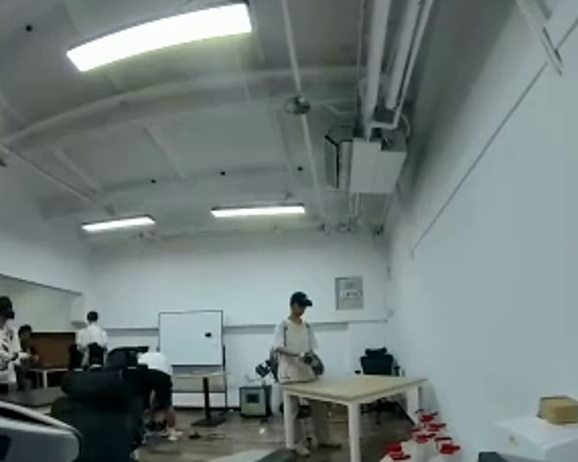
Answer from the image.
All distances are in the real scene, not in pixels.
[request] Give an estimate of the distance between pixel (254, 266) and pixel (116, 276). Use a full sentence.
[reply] The estimated distance from pixel (116, 276) to pixel (254, 266) is 286 cm.
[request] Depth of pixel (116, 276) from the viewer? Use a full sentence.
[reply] In this image, the depth of pixel (116, 276) is roughly 609 cm.
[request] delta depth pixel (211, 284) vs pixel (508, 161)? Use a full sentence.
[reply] Relative to pixel (508, 161), pixel (211, 284) is further back by 447 cm.
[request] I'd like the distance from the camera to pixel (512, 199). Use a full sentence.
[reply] The depth of pixel (512, 199) is 120 cm.
